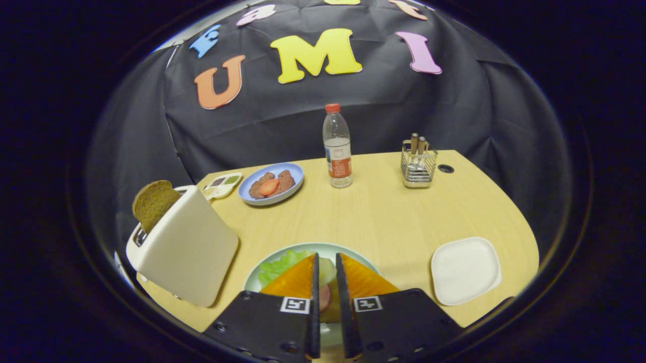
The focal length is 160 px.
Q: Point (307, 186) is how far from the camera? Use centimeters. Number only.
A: 46.2
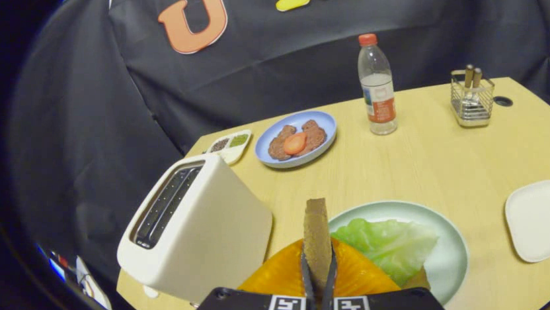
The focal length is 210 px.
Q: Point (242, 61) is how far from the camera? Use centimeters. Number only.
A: 70.6
